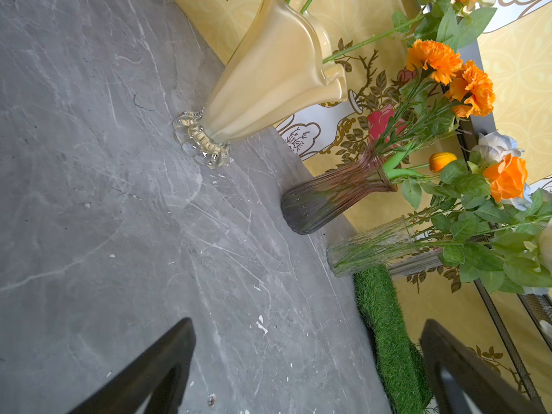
Query: Measure how far the green stem at pixel column 416, row 19 is from the gripper's fingertips. A rough figure will do.
Result: 436 mm
